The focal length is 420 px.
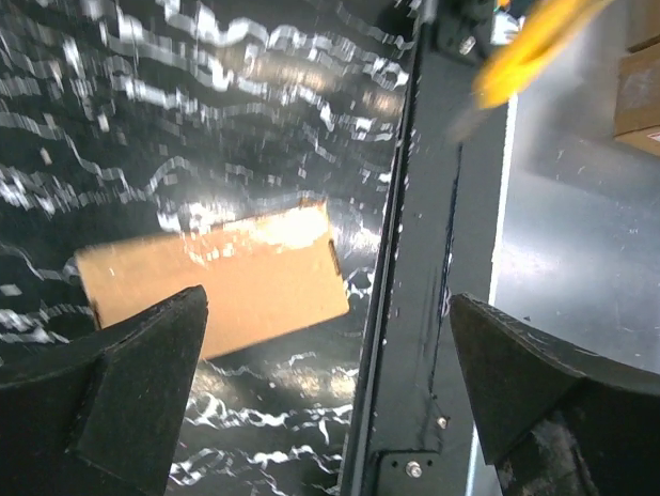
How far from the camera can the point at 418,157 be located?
1.404 ft

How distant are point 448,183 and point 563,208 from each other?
0.550ft

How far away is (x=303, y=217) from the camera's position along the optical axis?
0.330 meters

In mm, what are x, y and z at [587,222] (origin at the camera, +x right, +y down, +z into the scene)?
(321, -31, 510)

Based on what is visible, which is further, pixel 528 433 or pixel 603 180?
pixel 603 180

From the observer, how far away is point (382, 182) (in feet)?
1.360

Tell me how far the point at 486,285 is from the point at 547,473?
385mm

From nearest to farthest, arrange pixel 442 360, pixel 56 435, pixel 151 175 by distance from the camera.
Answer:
1. pixel 56 435
2. pixel 151 175
3. pixel 442 360

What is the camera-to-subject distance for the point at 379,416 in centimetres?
40.5

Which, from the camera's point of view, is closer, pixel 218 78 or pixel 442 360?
pixel 218 78

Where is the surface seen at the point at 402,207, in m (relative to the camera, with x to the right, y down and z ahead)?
(0.073, -0.040, 0.420)

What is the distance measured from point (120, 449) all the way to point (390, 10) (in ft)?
1.486

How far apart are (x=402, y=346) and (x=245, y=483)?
0.620 feet

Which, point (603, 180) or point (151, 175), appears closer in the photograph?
point (151, 175)

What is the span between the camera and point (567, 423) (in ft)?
0.255

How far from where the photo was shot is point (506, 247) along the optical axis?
0.463 m

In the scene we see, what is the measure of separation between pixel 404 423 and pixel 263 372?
0.508 feet

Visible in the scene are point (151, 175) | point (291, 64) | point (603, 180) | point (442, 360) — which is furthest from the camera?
point (603, 180)

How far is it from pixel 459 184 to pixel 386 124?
103 millimetres

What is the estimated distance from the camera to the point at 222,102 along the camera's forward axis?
36.3 cm

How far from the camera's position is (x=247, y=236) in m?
0.315

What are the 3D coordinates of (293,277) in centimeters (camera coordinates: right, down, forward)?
(-2.9, 2.3, 32.6)

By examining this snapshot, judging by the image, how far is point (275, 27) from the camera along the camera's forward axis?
1.248 ft
